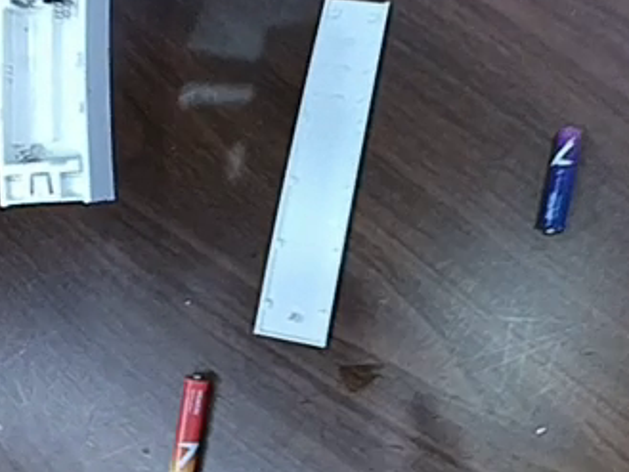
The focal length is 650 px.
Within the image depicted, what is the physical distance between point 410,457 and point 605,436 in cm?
7.8

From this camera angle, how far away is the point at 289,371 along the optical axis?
0.844 feet

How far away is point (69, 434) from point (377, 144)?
186 millimetres

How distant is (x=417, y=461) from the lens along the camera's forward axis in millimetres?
244

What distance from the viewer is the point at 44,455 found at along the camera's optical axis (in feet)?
0.883

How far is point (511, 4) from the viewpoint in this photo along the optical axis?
0.874ft

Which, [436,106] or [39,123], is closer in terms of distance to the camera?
[39,123]

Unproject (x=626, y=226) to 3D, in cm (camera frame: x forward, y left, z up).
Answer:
(24.4, -12.7, 0.2)

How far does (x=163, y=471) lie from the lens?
259mm

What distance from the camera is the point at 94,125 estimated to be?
0.171 m

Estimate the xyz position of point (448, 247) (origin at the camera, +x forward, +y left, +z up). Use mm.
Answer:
(254, -53, -5)

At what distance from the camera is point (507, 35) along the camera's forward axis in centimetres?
26.4

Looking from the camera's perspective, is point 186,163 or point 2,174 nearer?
point 2,174

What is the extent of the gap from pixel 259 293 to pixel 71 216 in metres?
0.096

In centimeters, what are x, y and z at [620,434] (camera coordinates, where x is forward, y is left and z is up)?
(23.1, -12.0, -8.2)

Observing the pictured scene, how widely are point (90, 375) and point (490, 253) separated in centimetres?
17.8

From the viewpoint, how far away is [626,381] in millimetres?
234

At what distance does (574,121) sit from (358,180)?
0.095 meters

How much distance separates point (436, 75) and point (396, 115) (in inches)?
0.99

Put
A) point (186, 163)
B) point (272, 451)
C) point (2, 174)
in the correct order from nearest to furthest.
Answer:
point (2, 174), point (272, 451), point (186, 163)

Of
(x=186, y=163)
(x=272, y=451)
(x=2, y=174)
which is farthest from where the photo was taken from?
(x=186, y=163)

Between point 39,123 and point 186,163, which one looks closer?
point 39,123

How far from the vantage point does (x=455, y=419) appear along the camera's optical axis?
244 millimetres
